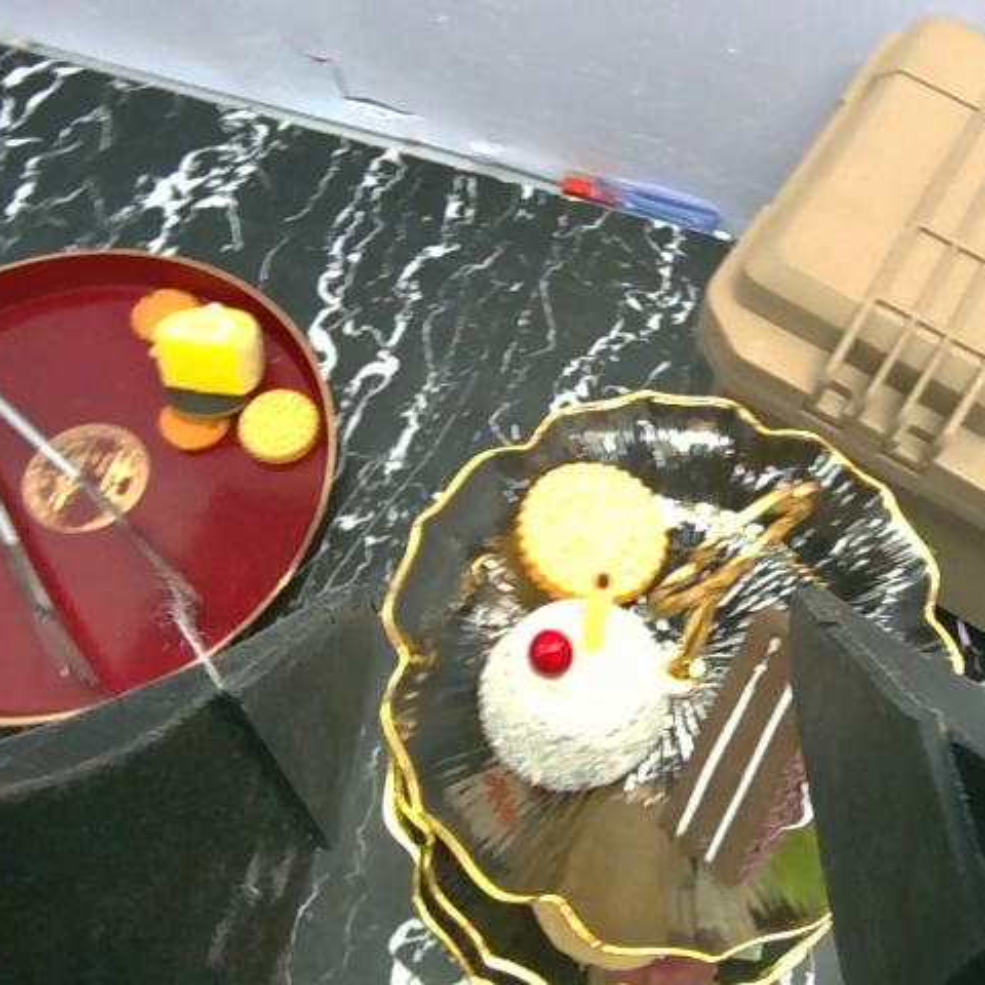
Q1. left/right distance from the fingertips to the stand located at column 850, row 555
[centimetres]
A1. 8.0 to the right

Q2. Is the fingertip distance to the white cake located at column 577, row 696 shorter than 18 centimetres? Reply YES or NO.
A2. YES

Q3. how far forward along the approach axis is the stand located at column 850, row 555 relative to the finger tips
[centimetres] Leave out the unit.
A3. 8.3

